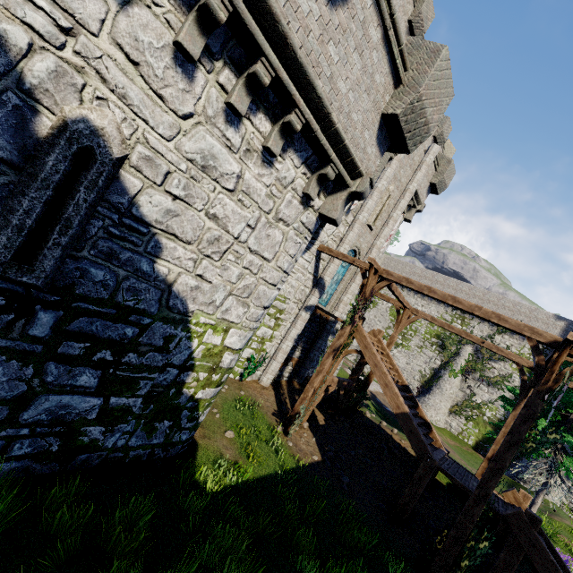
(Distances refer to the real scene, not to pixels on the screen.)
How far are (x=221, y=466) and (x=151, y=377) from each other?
12.3 ft

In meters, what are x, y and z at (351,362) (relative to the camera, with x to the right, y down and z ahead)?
(8.25, 9.61, 36.41)

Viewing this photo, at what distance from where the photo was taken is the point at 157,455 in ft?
22.4

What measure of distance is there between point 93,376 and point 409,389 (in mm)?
13224

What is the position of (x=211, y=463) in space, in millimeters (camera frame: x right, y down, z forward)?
(-2014, 4764, 7719)

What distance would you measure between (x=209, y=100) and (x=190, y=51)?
2.22 feet

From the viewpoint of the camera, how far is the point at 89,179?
3834 millimetres

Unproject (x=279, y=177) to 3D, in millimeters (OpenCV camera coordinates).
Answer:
(-142, -2302, 6062)

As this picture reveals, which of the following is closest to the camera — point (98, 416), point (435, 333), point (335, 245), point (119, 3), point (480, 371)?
point (119, 3)

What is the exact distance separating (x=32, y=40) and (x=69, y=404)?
5157mm

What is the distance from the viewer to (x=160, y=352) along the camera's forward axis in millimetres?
5773

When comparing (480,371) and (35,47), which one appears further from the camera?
(480,371)

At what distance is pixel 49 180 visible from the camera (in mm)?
3576

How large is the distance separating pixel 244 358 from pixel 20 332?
34.2 feet

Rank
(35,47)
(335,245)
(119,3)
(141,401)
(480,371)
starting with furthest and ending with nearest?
(480,371) → (335,245) → (141,401) → (119,3) → (35,47)

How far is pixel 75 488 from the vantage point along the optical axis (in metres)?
5.20

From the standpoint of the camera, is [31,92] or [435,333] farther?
[435,333]

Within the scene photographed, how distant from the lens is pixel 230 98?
4625 millimetres

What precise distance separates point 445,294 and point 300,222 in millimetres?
6519

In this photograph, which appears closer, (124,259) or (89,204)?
(89,204)

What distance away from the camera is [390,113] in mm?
6566

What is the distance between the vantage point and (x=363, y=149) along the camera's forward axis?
6.84 meters

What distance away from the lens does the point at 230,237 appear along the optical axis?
5.82 meters
